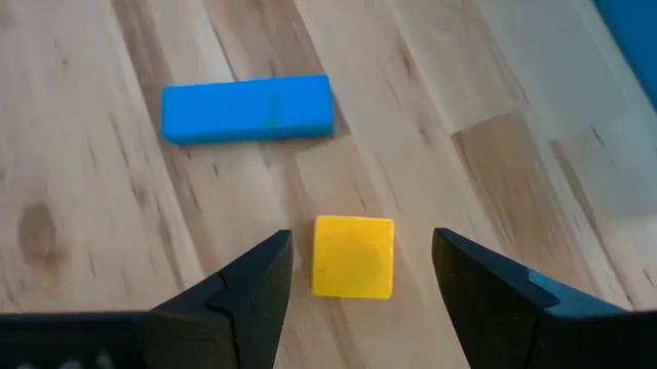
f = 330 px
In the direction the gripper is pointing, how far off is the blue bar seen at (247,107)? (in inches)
It's 2.3 in.

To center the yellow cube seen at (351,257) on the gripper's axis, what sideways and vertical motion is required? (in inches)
It's 0.1 in left and 0.9 in down.

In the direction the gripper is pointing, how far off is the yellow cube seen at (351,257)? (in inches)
It's 1.0 in.

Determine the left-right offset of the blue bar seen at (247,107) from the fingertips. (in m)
Close to 0.050 m left.

